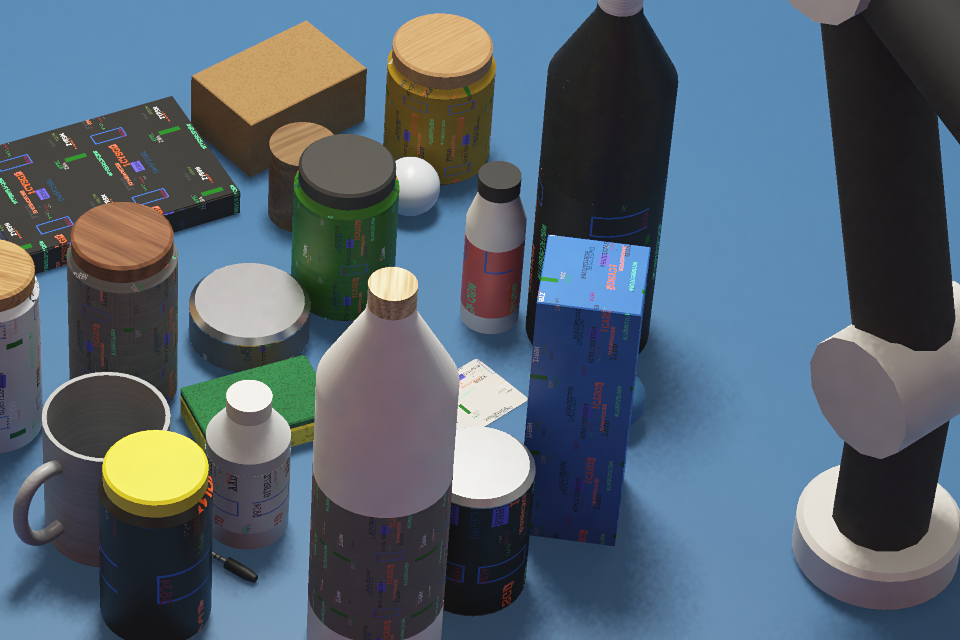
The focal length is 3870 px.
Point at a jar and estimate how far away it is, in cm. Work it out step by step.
Pixel: (441, 95)
Edges: (434, 167), (445, 14)
Size in the image = √((445 − 434)² + (167 − 14)²) = 153 px
Actual size ≈ 11.3 cm
Distance from the camera = focal length × actual size / size in the image = 3870 × 11.3 / 153 = 285.8 cm
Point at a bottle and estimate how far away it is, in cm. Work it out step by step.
Pixel: (249, 468)
Edges: (208, 465), (289, 465)
Size in the image = 289 − 208 = 81 px
Actual size ≈ 5.3 cm
Distance from the camera = focal length × actual size / size in the image = 3870 × 5.3 / 81 = 253.2 cm
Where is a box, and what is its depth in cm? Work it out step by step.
Pixel: (583, 385)
Edges: (529, 384), (633, 396)
Size in the image = √((633 − 529)² + (396 − 384)²) = 105 px
Actual size ≈ 6.8 cm
Distance from the camera = focal length × actual size / size in the image = 3870 × 6.8 / 105 = 250.6 cm
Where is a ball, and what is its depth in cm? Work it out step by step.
Pixel: (416, 186)
Edges: (416, 157), (419, 213)
Size in the image = √((419 − 416)² + (213 − 157)²) = 56 px
Actual size ≈ 4.1 cm
Distance from the camera = focal length × actual size / size in the image = 3870 × 4.1 / 56 = 283.3 cm
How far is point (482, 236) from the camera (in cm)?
268.2
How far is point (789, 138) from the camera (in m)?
2.918
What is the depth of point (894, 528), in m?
2.544
